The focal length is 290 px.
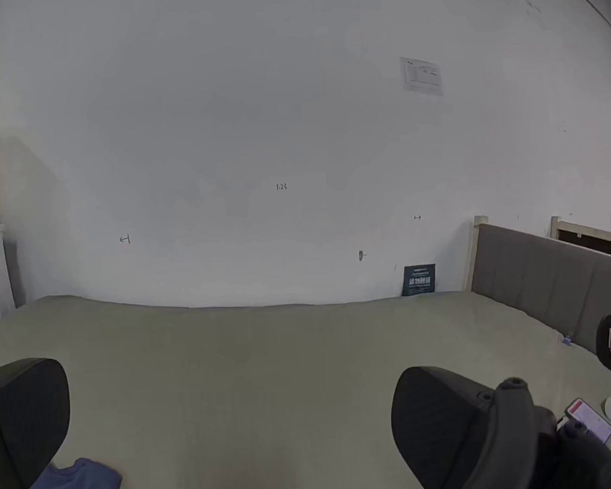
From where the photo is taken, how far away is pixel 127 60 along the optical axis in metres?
0.855

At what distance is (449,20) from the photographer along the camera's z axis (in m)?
1.124

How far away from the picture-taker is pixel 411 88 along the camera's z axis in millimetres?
1143

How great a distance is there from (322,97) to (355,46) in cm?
29.7

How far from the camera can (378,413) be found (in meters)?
0.558

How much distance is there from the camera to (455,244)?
52.39 inches

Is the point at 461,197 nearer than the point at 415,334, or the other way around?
the point at 415,334

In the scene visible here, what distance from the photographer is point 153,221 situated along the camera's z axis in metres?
1.019

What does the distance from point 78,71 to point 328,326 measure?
1432 millimetres

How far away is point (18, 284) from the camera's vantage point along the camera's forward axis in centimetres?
91.7

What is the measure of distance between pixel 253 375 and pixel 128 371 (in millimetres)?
322

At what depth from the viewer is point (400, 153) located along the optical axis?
3.883 feet

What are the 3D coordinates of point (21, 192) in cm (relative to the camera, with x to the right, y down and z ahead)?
(-124.5, -22.6, 84.9)

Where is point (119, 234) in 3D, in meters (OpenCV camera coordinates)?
(-0.735, -0.035, 0.997)

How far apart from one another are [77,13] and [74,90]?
1.346ft

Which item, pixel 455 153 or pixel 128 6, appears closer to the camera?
pixel 128 6

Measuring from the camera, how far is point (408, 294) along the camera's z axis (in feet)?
4.278

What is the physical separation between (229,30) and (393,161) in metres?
0.860

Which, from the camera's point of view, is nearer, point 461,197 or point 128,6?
point 128,6

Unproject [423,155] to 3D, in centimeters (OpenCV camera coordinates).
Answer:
(53.7, -37.6, 121.0)

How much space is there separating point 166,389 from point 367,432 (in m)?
0.449
